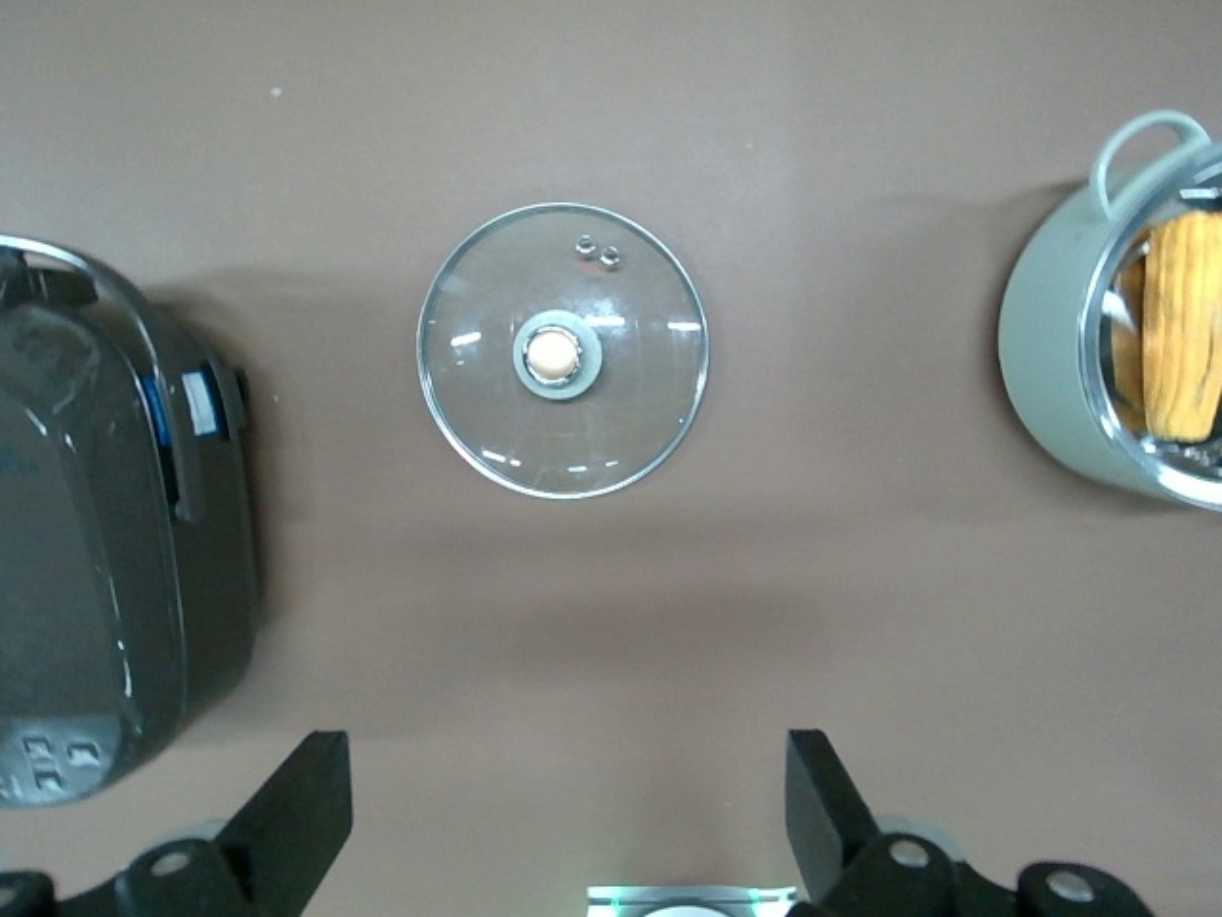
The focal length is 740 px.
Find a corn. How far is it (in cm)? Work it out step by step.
Location: (1180, 323)
Edges: (1181, 216), (1181, 440)
Span in the image = 440 - 216 = 224 px
Physical span ≈ 15.2 cm
Depth = focal length · physical span / span in the image = 740 · 15.2 / 224 = 50.2 cm
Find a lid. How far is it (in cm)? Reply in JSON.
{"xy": [562, 344], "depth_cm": 55.1}
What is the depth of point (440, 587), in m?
0.651
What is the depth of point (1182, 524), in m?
0.611
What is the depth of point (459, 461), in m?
0.631
